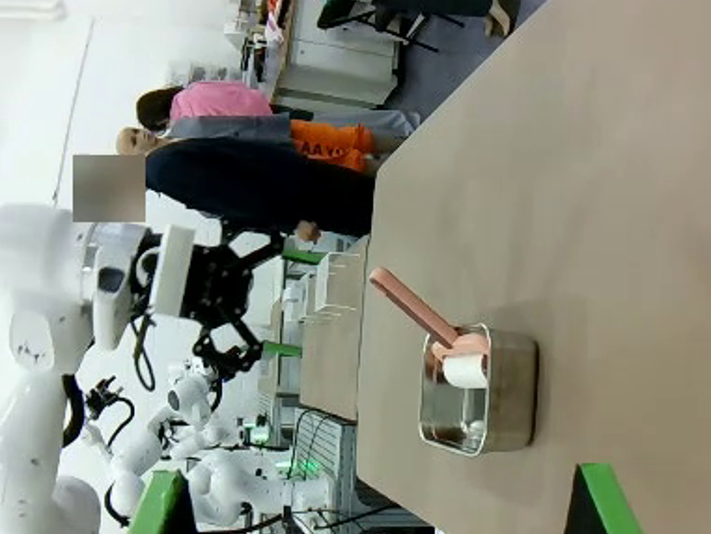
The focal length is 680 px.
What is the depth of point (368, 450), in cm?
117.3
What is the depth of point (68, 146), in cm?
475.9
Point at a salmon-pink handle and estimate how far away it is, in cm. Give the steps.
Location: (381, 279)
Edges: (372, 270), (454, 342)
Size in pixels = √((454 − 372)² + (342 − 270)²) = 109 px
Real size ≈ 10.9 cm
Distance = focal length × real size / size in pixels = 680 × 10.9 / 109 = 68.0 cm
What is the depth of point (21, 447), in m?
0.616
